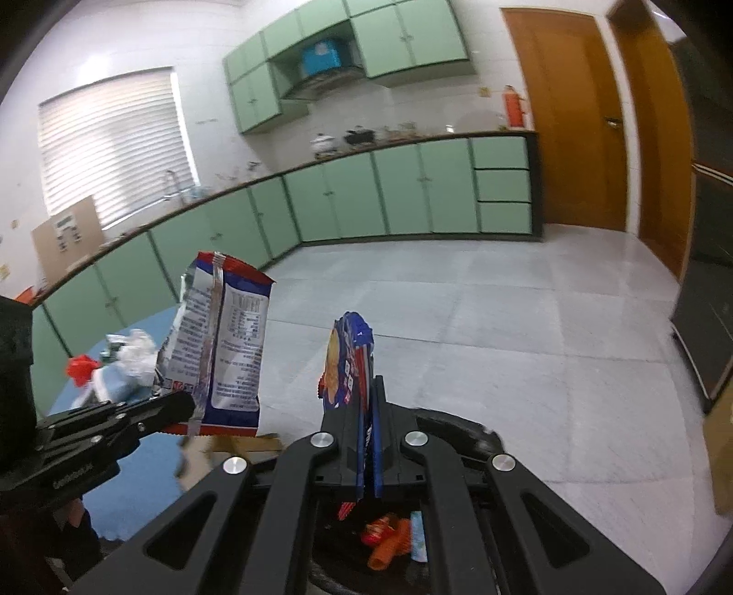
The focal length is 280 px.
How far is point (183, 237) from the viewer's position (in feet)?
5.17

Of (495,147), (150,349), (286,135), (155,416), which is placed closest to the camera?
(155,416)

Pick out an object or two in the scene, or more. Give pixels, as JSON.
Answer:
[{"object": "red wrapper", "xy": [79, 368]}]

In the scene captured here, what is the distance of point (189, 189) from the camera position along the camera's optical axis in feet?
6.57

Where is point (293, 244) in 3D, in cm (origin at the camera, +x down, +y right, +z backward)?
(-63.8, -70.3, -257.2)

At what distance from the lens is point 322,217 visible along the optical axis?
238.5 centimetres

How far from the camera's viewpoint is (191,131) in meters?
1.85

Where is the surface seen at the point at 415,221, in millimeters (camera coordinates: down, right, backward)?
(-679, 358, -2036)

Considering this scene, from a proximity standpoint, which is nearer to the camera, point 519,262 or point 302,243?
point 519,262

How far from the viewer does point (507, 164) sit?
1.49m

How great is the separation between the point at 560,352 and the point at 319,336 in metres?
1.03

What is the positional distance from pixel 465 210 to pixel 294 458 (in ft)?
6.65

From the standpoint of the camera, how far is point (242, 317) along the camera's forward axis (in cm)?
18.0

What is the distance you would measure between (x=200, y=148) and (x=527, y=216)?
2.85 metres

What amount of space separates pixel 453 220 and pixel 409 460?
204.2 cm

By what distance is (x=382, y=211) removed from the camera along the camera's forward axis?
210.6 centimetres

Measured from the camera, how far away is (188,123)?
5.893 ft

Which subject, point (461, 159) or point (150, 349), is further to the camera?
point (461, 159)
